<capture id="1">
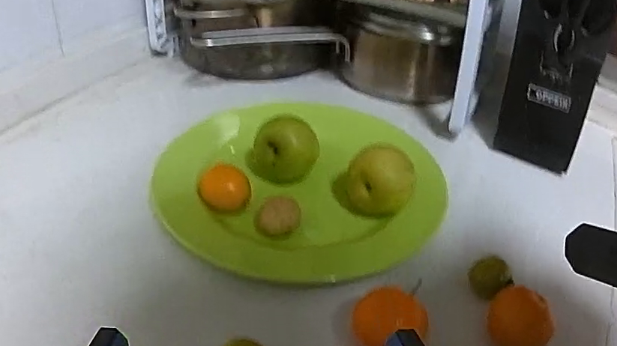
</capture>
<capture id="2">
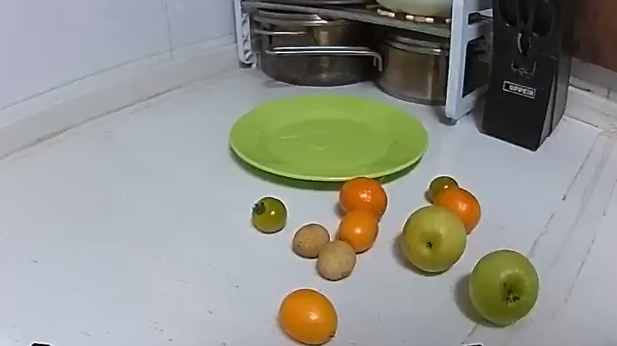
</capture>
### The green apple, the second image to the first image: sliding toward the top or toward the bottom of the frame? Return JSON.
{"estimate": "toward the top"}

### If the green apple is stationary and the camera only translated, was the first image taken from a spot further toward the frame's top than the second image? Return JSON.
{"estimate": "no"}

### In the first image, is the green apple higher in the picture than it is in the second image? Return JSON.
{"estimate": "yes"}

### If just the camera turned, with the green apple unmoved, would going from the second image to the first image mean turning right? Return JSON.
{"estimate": "yes"}

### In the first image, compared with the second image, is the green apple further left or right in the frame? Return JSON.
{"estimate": "left"}

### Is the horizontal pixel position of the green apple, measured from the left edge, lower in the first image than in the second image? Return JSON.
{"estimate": "yes"}

